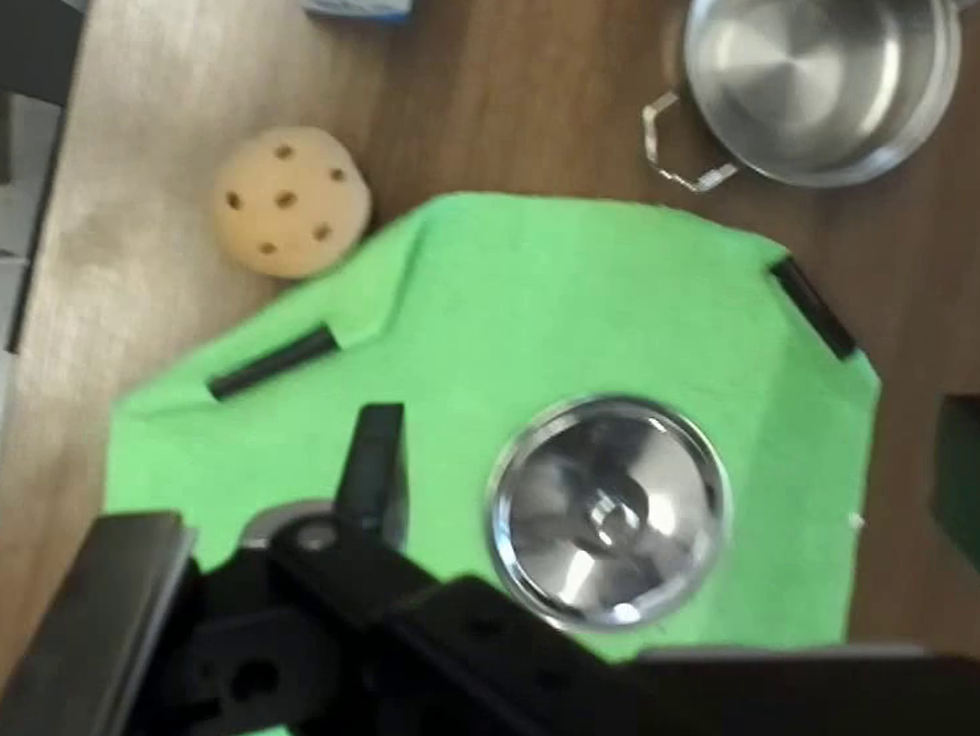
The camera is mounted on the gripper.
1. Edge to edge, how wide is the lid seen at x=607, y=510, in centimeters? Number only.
9.4
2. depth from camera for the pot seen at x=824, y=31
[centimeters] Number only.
36.5
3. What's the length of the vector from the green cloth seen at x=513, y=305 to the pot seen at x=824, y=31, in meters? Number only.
0.156
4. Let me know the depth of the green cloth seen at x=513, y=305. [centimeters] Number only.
37.4
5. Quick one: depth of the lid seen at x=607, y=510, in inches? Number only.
15.1
